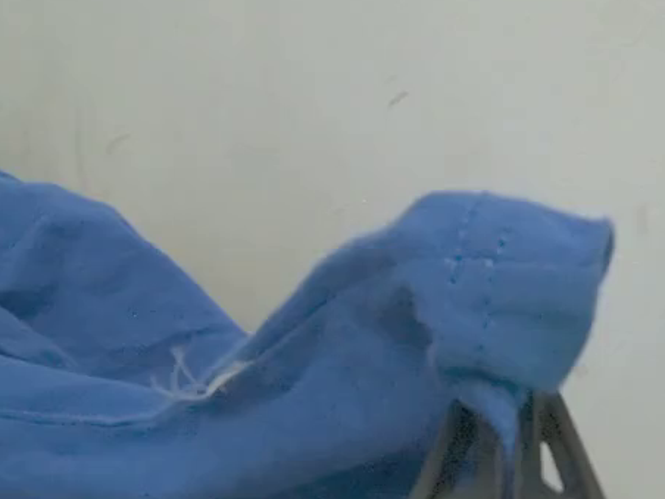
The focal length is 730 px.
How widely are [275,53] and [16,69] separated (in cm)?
22.3

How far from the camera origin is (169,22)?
17.40 inches

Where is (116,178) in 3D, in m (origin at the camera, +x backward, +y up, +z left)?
(-0.512, 0.044, 0.133)

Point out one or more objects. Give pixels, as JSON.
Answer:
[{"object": "garment", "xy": [15, 352]}]

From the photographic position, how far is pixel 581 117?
305mm

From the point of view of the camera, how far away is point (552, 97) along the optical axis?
312 mm

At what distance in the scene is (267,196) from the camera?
1.429ft

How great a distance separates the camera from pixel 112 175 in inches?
20.27

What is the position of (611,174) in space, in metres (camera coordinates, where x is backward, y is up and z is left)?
(-0.303, 0.034, -0.120)

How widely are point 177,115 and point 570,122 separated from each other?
24.2 cm

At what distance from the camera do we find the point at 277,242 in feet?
1.451

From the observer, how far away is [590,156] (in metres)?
0.307

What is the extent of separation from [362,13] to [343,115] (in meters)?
0.051

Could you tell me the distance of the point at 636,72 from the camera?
285 millimetres
